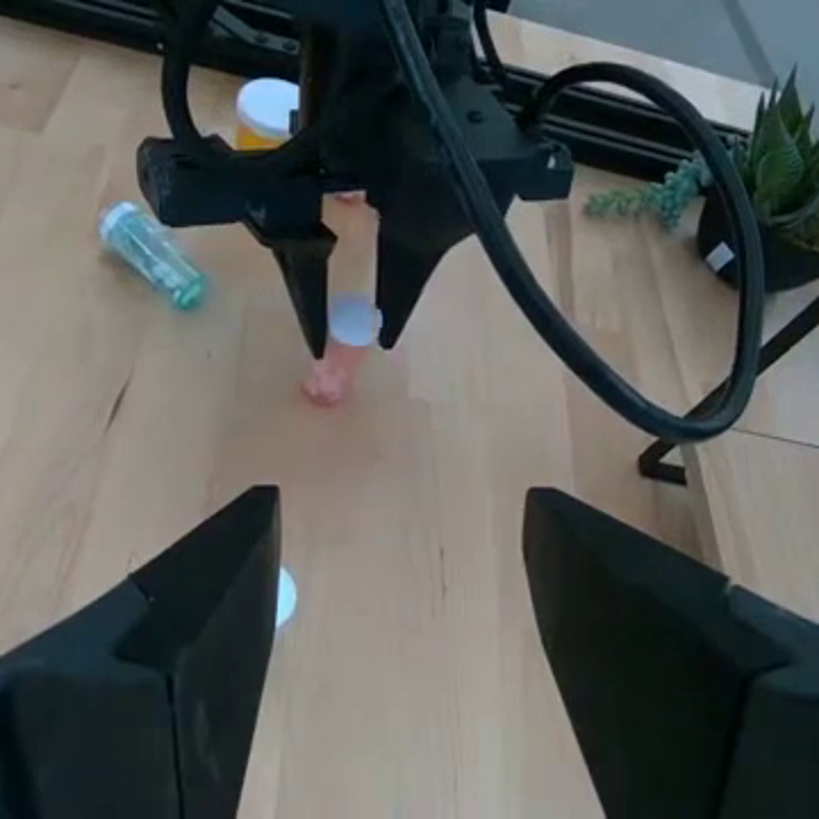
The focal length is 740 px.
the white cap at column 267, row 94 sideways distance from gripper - 4.9cm left
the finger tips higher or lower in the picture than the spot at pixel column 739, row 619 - higher
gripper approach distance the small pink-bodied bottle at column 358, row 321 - 24.7cm
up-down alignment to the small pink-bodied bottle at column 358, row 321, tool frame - 3.0cm down
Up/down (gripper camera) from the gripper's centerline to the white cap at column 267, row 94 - up
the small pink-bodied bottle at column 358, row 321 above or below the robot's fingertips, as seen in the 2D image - above
